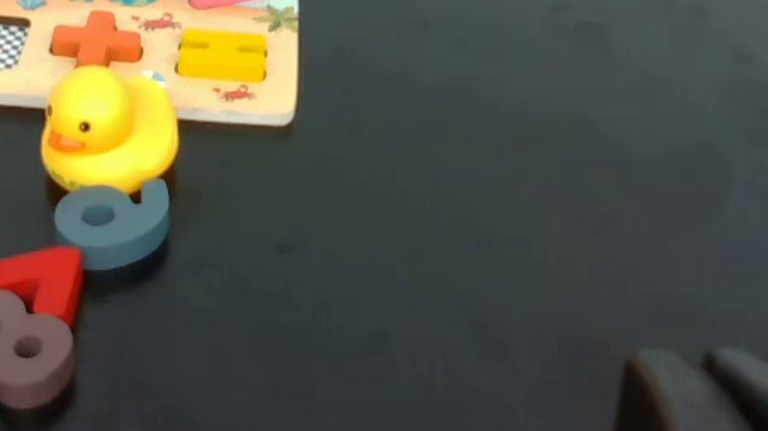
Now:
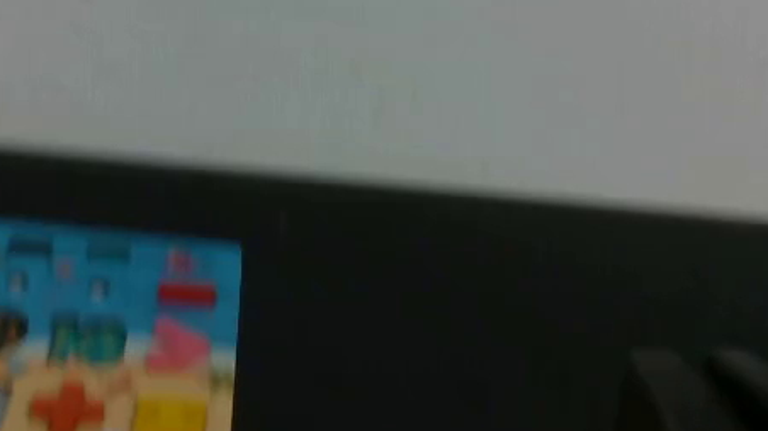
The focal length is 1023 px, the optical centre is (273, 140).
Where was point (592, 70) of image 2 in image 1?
out of view
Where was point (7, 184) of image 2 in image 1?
out of view
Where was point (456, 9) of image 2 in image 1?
out of view
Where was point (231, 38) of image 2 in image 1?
out of view
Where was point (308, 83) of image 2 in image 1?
out of view
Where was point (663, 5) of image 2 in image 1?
out of view
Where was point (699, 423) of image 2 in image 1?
on the gripper
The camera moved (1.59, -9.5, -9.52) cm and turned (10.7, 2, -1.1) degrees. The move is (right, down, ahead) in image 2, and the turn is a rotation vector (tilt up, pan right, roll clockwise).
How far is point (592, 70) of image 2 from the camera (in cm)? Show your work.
Match in image 1: out of view, so can't triangulate
Depth by eye ≈ 66.5 cm
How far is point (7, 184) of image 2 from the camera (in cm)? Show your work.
Match in image 1: out of view, so can't triangulate
Depth by eye ≈ 64.9 cm
